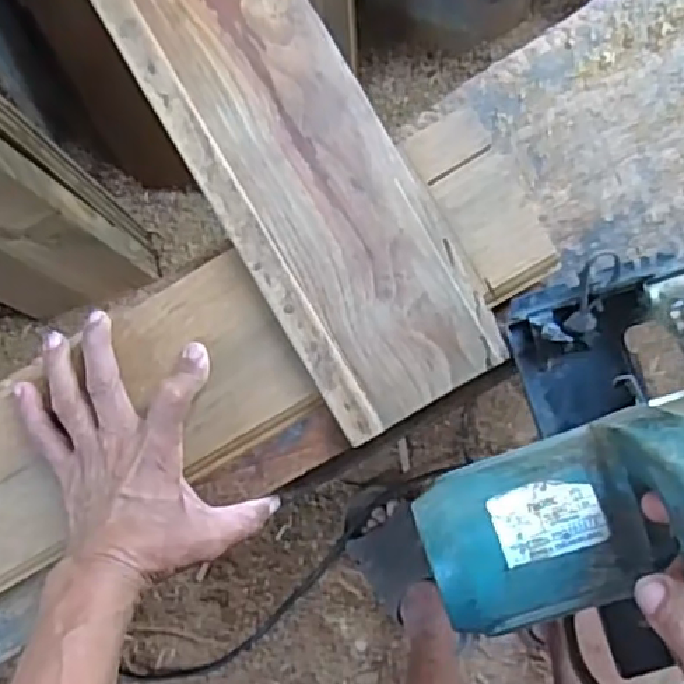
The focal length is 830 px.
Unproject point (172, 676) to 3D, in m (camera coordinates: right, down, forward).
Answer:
(-0.261, 0.515, 1.254)

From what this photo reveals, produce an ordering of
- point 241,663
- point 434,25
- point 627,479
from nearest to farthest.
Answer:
point 627,479 → point 434,25 → point 241,663

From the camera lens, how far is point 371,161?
0.52 metres

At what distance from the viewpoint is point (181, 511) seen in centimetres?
51.5

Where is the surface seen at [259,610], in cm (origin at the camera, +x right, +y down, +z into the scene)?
(-12.5, 40.5, 123.1)

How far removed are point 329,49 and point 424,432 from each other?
2.428ft

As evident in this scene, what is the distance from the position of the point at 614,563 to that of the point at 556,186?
10.22 inches

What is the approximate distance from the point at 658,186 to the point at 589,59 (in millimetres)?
94

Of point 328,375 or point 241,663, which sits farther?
point 241,663

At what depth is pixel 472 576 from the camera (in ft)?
1.35

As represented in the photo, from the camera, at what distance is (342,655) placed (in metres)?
1.22

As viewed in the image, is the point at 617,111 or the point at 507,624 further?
the point at 617,111

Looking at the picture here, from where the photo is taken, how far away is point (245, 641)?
1.24 metres

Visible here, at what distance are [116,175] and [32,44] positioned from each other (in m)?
0.19

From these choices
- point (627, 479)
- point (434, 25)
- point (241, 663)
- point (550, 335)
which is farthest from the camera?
point (241, 663)

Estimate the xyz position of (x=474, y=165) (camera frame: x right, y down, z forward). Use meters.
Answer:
(0.084, -0.111, 0.528)

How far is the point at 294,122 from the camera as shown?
20.77 inches

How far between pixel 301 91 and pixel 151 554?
0.30 m

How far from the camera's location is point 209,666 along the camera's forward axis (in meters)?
1.24

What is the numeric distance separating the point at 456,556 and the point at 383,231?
212 millimetres

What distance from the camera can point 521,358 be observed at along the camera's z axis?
1.733ft

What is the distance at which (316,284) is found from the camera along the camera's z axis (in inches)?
20.93

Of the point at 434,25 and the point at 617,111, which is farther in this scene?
the point at 434,25
